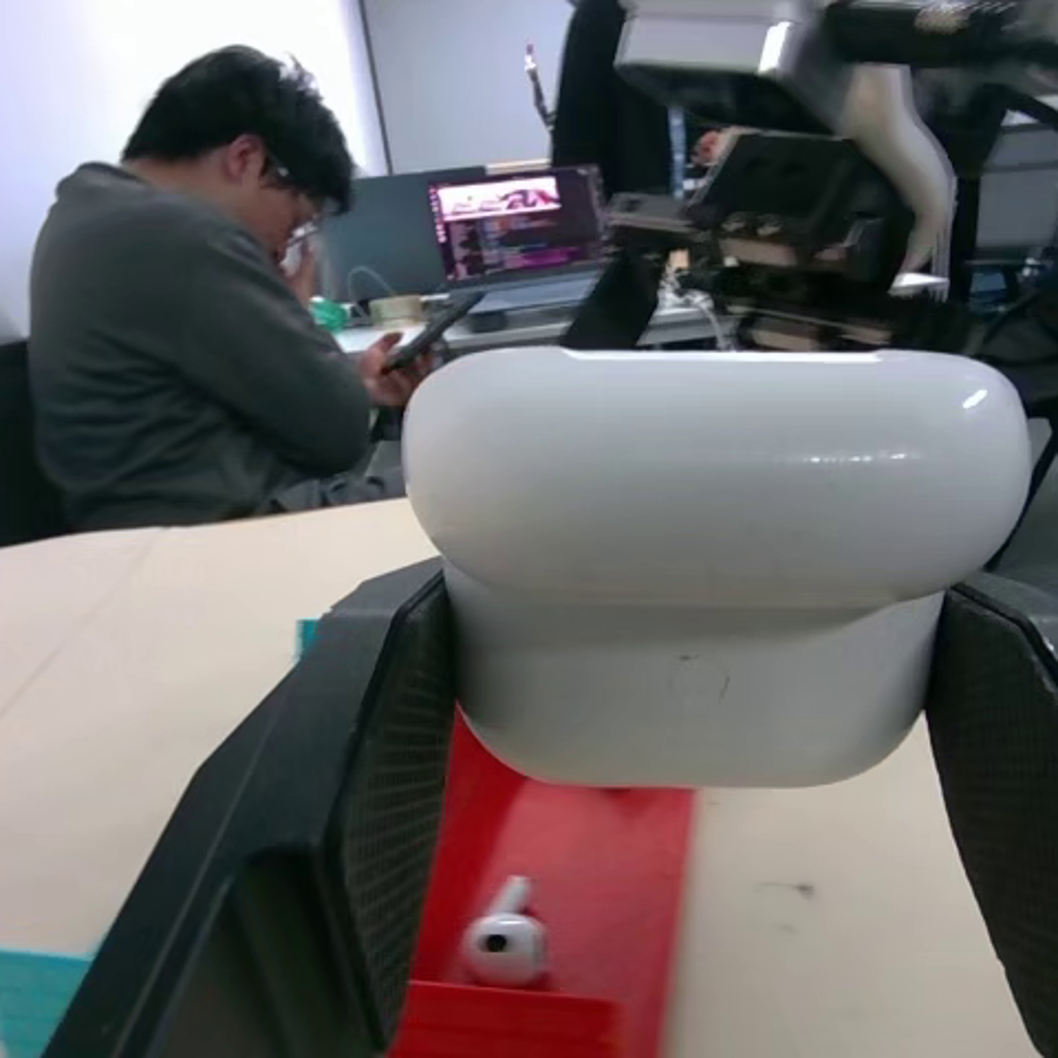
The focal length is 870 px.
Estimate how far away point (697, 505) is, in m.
0.074
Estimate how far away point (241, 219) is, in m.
0.934
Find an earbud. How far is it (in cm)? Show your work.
Position in the image: (505, 946)
Edge pixels: (467, 934), (544, 929)
Apparent size = √((544 − 467)² + (934 − 929)²) = 77 px
Real size ≈ 1.9 cm
Depth = focal length × real size ÷ apparent size = 870 × 1.9 ÷ 77 = 21.5 cm
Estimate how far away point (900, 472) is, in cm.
7.3
